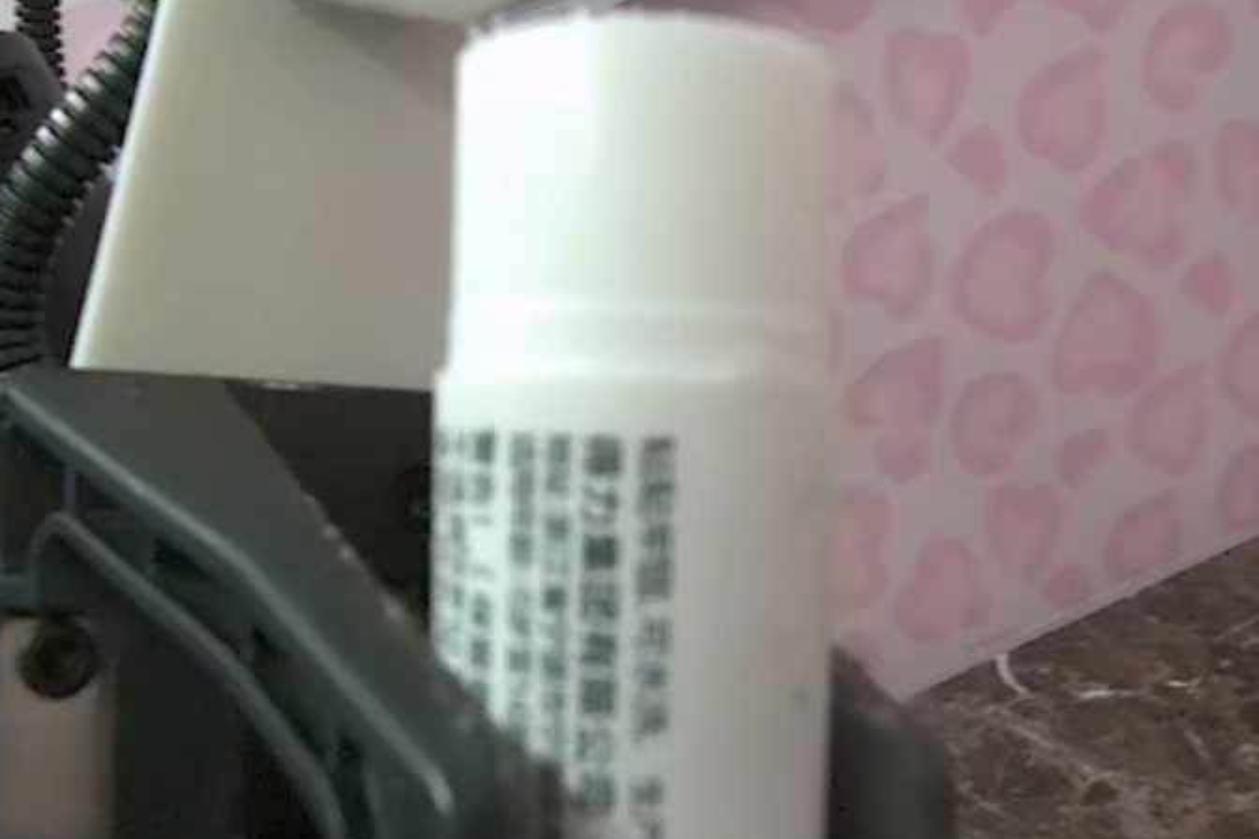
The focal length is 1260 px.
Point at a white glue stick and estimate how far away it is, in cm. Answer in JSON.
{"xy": [634, 384], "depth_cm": 6.5}
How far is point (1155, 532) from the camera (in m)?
0.807
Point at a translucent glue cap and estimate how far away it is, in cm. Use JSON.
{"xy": [634, 126], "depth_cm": 6.6}
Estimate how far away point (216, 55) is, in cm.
13.9
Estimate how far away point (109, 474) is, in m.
0.099
